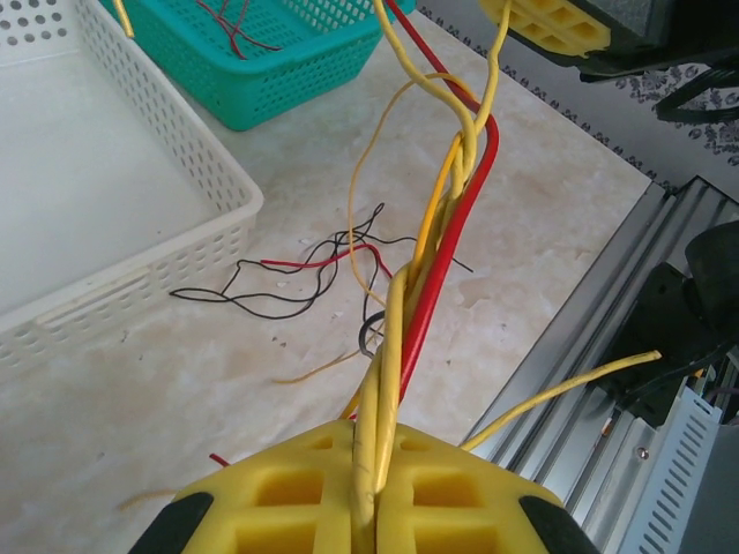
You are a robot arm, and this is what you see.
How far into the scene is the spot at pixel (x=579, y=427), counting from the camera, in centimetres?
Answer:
Approximately 38.5 cm
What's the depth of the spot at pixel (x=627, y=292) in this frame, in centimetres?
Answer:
Approximately 48.4 cm
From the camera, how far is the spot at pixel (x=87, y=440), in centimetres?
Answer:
Approximately 29.5 cm
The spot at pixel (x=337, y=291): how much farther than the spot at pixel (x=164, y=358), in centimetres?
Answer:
Approximately 6.5 cm
